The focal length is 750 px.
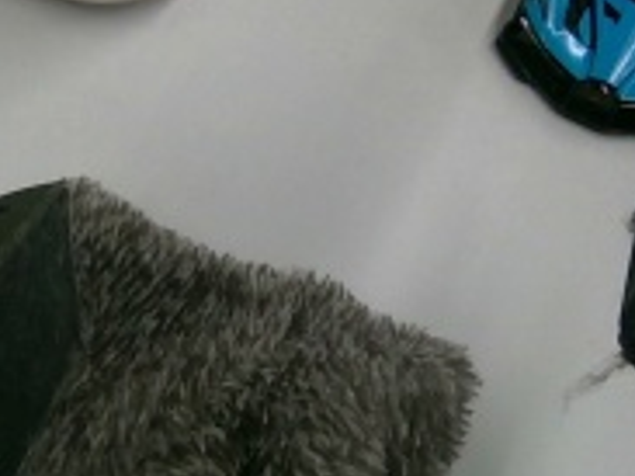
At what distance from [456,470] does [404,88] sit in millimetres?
110

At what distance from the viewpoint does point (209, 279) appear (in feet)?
0.588

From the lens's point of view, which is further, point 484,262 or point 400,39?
point 400,39

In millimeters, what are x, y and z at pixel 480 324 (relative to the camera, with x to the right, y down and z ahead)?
(41, 21, 193)

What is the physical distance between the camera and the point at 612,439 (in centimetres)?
18.2

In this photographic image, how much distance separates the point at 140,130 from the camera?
214 millimetres

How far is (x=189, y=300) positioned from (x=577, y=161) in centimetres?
11.8

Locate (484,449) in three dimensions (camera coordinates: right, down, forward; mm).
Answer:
(38, 48, 179)

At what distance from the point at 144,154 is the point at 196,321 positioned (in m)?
0.057

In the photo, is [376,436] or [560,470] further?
[560,470]

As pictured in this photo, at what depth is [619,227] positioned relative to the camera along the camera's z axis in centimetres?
20.9

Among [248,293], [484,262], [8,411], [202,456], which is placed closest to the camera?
[8,411]

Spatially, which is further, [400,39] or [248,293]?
[400,39]

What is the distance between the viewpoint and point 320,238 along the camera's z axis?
0.202 metres

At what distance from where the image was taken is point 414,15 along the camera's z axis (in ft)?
0.790

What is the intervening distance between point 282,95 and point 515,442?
0.374 feet

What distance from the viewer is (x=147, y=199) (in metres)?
0.203

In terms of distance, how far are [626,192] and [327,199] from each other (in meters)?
0.084

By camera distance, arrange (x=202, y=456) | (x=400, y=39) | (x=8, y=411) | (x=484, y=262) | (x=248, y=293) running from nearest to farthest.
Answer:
1. (x=8, y=411)
2. (x=202, y=456)
3. (x=248, y=293)
4. (x=484, y=262)
5. (x=400, y=39)

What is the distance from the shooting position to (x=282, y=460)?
0.135 meters

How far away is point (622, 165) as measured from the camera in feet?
0.718

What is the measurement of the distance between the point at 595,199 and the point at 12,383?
0.573ft

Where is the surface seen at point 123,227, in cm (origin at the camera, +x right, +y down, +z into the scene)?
(-4.6, -0.3, 17.7)
